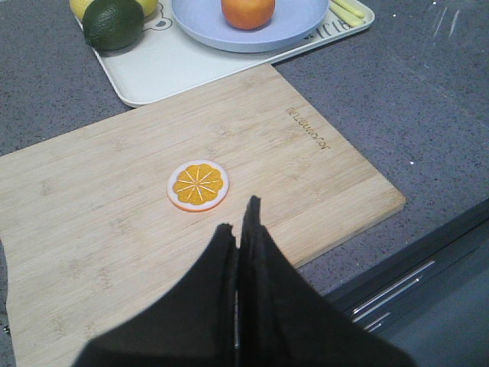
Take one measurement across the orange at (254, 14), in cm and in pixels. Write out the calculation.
Physical size ≈ 6.5 cm
Edge pixels: (224, 14), (272, 14)
Size in the image = 272 − 224 = 48 px
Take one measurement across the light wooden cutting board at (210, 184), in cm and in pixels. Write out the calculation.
Physical size ≈ 32.0 cm
Edge pixels: (8, 272), (336, 130)
Size in the image = √((336 − 8)² + (272 − 130)²) = 357 px
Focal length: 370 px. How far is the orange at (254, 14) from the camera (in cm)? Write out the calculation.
Depth = focal length × physical size ÷ size in the image = 370 × 6.5 ÷ 48 = 50.1 cm
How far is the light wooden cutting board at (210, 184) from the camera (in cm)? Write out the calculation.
Depth = focal length × physical size ÷ size in the image = 370 × 32.0 ÷ 357 = 33.2 cm
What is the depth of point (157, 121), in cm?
40.8
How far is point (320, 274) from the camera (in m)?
0.31
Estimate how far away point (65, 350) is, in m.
0.26
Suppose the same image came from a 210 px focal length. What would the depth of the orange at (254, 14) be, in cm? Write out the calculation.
Depth = focal length × physical size ÷ size in the image = 210 × 6.5 ÷ 48 = 28.4 cm
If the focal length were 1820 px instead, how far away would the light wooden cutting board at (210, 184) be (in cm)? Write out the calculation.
Depth = focal length × physical size ÷ size in the image = 1820 × 32.0 ÷ 357 = 163.1 cm
